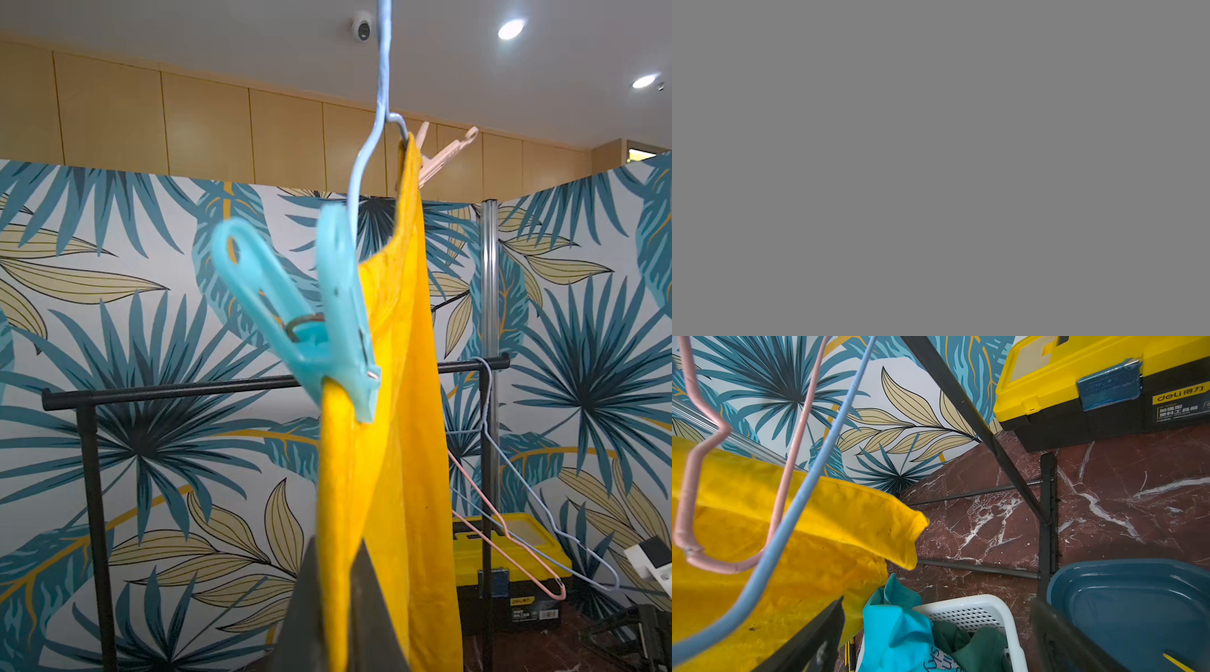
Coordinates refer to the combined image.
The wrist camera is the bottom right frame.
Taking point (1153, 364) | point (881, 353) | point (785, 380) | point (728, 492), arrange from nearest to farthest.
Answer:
point (728, 492)
point (1153, 364)
point (881, 353)
point (785, 380)

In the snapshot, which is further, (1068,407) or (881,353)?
(881,353)

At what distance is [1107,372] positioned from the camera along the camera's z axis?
260mm

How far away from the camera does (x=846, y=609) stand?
0.354 m

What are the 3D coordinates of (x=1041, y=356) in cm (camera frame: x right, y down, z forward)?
(18.7, -24.1, 33.6)

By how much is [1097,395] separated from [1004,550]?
0.968 ft

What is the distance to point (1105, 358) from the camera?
0.852ft

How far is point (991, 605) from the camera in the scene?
0.272 metres

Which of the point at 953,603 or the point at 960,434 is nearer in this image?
the point at 953,603

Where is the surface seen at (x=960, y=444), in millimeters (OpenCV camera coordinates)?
(86, -188, 668)

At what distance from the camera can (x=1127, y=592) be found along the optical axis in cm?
25.8

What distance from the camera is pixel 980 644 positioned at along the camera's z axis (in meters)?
0.288

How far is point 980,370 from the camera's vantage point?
1.624 feet

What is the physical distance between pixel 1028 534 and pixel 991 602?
176mm

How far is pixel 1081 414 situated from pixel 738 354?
2.725ft

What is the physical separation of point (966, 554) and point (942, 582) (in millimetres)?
90

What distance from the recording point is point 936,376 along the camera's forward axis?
0.561 feet
